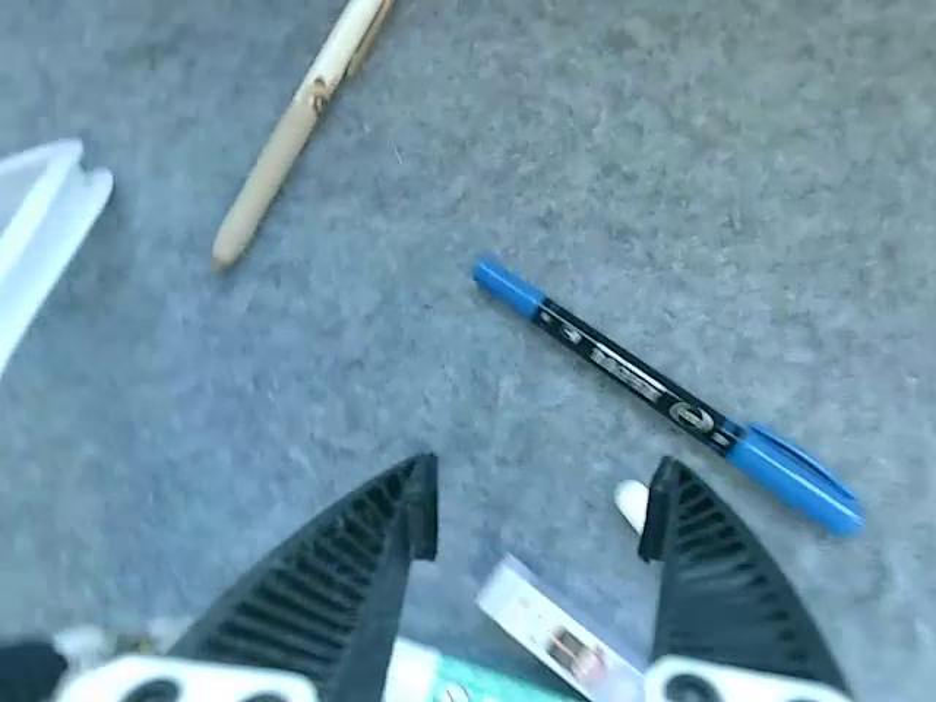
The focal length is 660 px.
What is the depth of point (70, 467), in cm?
25.0
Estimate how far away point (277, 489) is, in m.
0.235
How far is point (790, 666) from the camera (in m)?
0.079
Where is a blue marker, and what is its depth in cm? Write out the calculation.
Position in the image: (667, 395)
Edges: (487, 258), (862, 525)
Size in pixels = sqrt((862 - 487)^2 + (525 - 258)^2) = 460 px
Physical size ≈ 14.2 cm
Depth = focal length * physical size / size in pixels = 660 * 14.2 / 460 = 20.4 cm
